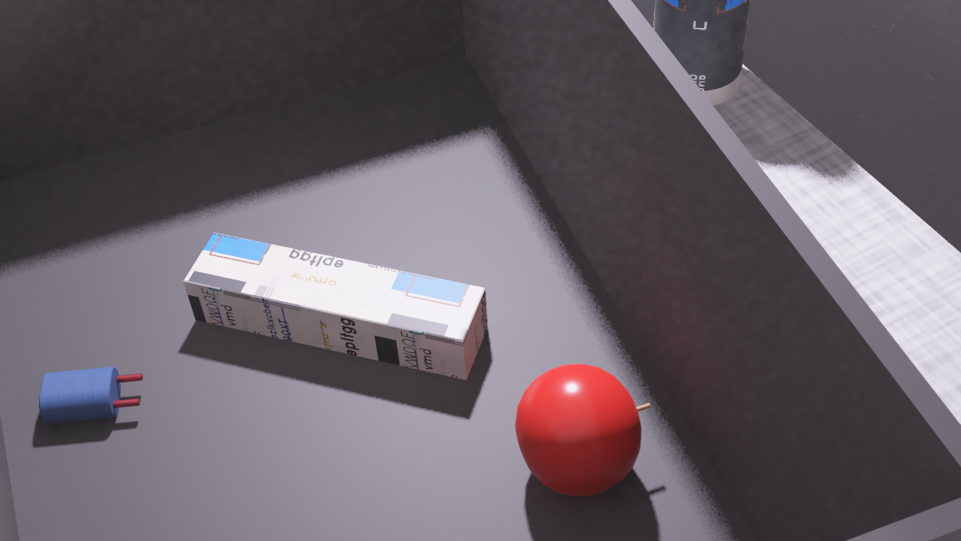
[request] Where along the depth axis is point (x=588, y=494), counting from the camera? Tell me briefly.
[reply] The camera is separated from point (x=588, y=494) by 71.6 cm.
[request] Give me the direct distance from the plug located at (x=83, y=394) to the box located at (x=338, y=304). Use a full sentence.
[reply] The vector from the plug located at (x=83, y=394) to the box located at (x=338, y=304) has a length of 15.9 cm.
[request] What depth would a depth sensor at the camera report for the plug located at (x=83, y=394)? Use a full sentence.
[reply] The camera depth at the plug located at (x=83, y=394) is 77.6 cm.
[request] Can you tell how far point (x=582, y=361) is from the camera? Tell me briefly.
[reply] The distance from the camera to point (x=582, y=361) is 80.2 cm.
[request] i need the depth for the box located at (x=338, y=304)
Use a full sentence.
[reply] The estimated depth of the box located at (x=338, y=304) from the camera is 79.2 cm.
